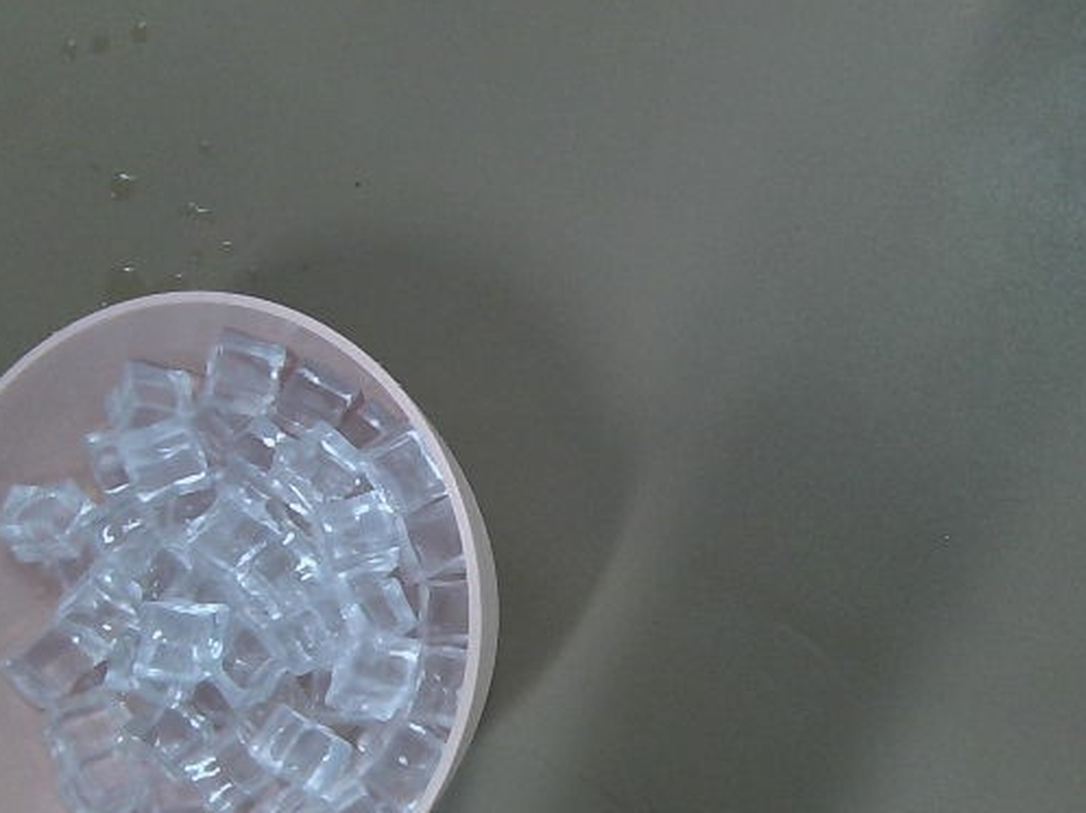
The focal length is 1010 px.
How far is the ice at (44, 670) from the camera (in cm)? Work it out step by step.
Actual span ≈ 2.7 cm
Edge pixels: (20, 690), (79, 642)
Span in pixels = √((79 − 20)² + (690 − 642)²) = 76 px
Depth = focal length × actual span ÷ span in pixels = 1010 × 2.7 ÷ 76 = 35.9 cm
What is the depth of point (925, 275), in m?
0.346
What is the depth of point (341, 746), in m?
0.330
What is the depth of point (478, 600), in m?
0.281
